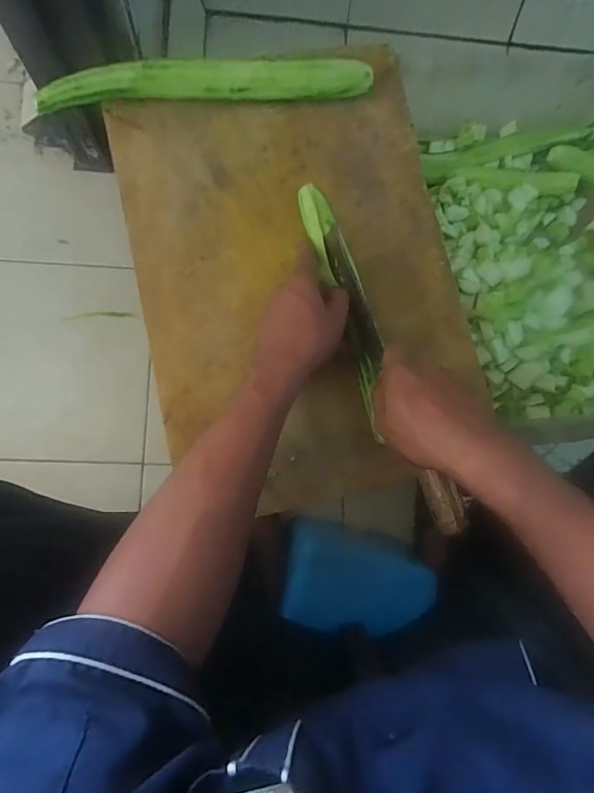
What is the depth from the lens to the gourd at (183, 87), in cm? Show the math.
Edges: (38, 91), (373, 74)
Real size across the line of sight ~ 35.4 cm
Apparent size = sqrt((373 - 38)**2 + (91 - 74)**2) = 335 px
Focal length ~ 470 px
Depth = focal length * real size / apparent size = 470 * 35.4 / 335 = 49.7 cm
